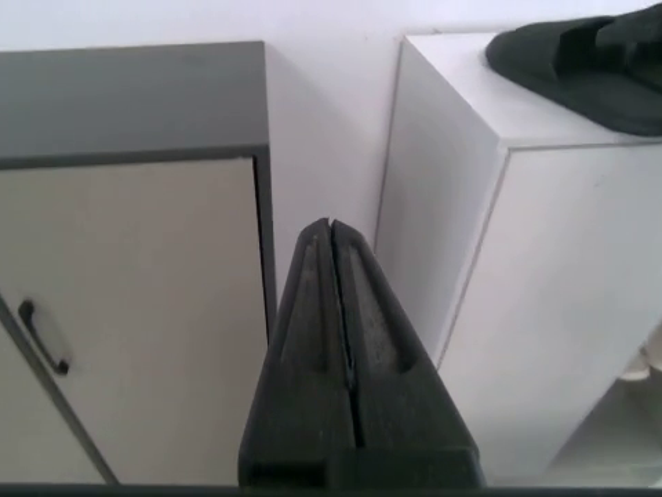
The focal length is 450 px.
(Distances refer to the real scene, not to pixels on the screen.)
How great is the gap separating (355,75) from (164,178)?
274mm

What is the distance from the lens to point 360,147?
20.58 inches

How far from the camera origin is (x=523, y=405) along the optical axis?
1.569 ft

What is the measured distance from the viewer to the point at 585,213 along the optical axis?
31.3 cm

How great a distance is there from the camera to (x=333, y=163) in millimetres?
532

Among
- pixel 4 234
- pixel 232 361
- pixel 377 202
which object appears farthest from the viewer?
pixel 377 202

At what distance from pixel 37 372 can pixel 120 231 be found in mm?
170

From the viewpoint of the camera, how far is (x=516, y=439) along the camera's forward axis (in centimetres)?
53.2

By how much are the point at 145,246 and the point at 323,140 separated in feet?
0.91

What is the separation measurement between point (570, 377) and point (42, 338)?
47.5 cm

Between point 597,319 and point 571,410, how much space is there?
6.30 inches

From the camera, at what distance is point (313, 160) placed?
0.53m

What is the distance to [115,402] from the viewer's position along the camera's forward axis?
389 mm

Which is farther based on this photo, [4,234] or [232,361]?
[232,361]

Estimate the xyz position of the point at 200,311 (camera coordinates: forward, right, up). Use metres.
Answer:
(0.332, -0.099, -0.047)

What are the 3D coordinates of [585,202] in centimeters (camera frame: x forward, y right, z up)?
(30.7, 16.5, 3.0)

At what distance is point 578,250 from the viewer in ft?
1.10

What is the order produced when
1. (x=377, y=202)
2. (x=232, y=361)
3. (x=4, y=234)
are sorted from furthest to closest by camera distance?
1. (x=377, y=202)
2. (x=232, y=361)
3. (x=4, y=234)

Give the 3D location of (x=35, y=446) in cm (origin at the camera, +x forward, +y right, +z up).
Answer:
(42.3, -29.6, -19.9)

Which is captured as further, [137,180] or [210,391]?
[210,391]

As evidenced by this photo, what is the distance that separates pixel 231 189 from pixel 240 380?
0.599 ft

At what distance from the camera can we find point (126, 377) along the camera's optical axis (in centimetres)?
36.9

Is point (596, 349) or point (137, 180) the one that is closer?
point (137, 180)
